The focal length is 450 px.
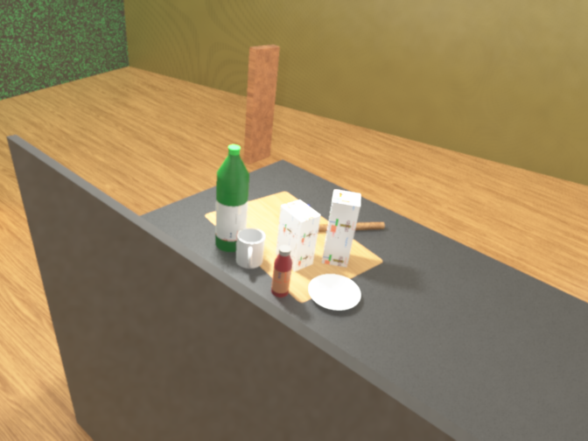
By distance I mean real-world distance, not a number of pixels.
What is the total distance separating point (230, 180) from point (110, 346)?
504mm

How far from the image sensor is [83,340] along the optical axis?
4.093 ft

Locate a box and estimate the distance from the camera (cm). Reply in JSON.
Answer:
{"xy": [298, 233], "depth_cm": 120.6}

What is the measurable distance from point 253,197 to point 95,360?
69.6cm

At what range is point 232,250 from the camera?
131.7cm

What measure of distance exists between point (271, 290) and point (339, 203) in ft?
0.971

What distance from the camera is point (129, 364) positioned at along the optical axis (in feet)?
3.603

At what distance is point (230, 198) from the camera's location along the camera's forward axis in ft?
4.006

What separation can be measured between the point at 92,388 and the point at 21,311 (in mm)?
895

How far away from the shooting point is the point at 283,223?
1254 millimetres

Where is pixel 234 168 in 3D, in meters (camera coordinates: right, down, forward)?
(-0.153, -0.137, 1.192)

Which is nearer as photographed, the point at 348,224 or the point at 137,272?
the point at 137,272

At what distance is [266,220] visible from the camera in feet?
4.854

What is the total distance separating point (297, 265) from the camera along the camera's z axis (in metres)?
1.268

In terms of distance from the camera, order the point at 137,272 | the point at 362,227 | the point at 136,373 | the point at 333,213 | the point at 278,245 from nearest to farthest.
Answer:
1. the point at 137,272
2. the point at 136,373
3. the point at 333,213
4. the point at 278,245
5. the point at 362,227

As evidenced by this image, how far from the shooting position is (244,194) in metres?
1.235

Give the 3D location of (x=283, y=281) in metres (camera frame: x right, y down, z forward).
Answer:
(-0.024, 0.156, 1.149)

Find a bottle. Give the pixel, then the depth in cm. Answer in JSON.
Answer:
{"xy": [231, 200], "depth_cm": 122.5}

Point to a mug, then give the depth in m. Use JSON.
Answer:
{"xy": [248, 250], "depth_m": 1.232}

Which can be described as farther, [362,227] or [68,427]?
[68,427]
